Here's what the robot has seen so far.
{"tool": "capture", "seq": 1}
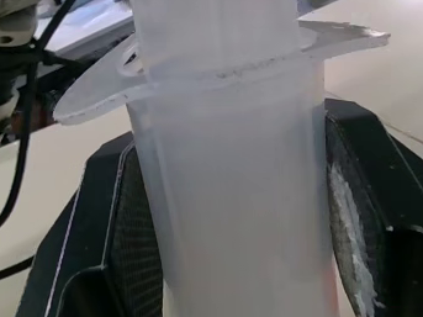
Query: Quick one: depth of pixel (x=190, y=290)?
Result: 8.8 centimetres
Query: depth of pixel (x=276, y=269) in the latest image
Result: 8.8 centimetres
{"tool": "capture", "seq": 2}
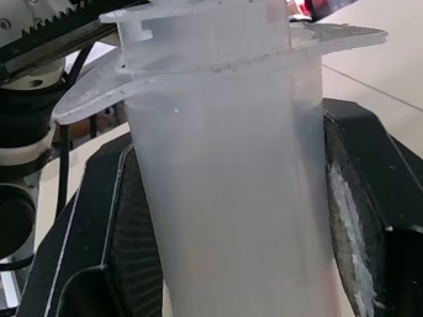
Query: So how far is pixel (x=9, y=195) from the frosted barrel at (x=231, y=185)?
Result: 24.4 centimetres
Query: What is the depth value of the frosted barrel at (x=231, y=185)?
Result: 7.8 centimetres
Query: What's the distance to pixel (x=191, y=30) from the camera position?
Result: 7.2 centimetres
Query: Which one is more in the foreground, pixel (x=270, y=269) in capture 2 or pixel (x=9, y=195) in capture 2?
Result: pixel (x=270, y=269) in capture 2
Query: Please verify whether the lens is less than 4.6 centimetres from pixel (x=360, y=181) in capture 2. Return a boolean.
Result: false
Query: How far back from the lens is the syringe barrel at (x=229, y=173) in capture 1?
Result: 7.8 centimetres
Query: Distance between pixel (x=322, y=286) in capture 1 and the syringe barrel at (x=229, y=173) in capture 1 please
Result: 3.1 centimetres
